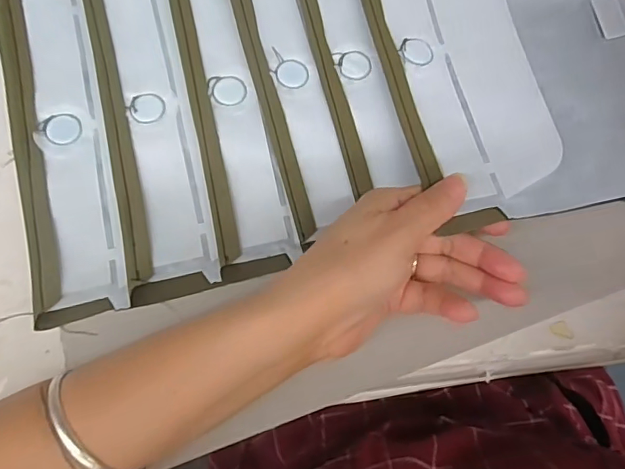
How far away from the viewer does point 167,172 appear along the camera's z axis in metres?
0.32

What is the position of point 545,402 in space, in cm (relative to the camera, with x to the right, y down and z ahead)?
(21.7, 15.4, 44.7)

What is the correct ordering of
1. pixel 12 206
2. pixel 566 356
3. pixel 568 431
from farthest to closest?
pixel 568 431
pixel 12 206
pixel 566 356

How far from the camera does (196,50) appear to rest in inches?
12.97

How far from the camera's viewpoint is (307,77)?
1.065 feet

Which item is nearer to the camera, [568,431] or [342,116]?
[342,116]

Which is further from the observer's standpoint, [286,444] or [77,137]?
[286,444]

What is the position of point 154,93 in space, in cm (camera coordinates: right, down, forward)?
(-10.8, -9.8, 33.1)

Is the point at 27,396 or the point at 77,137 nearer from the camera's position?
the point at 27,396

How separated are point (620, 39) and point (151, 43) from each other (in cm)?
32.7

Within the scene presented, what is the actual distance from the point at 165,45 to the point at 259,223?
14.8cm

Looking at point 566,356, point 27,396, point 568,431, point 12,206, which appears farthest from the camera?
point 568,431

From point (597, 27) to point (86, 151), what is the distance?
360 millimetres

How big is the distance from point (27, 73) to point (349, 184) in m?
0.23

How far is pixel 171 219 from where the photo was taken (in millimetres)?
312

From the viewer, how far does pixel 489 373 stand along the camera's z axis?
29.1 centimetres

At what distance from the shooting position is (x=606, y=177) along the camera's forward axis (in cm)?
29.5

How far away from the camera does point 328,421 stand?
441mm

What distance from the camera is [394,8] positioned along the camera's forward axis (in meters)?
0.32

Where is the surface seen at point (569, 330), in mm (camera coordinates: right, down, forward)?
(158, 58, 290)

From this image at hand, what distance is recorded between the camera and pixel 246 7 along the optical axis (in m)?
0.33

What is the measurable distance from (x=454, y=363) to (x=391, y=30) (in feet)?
0.72
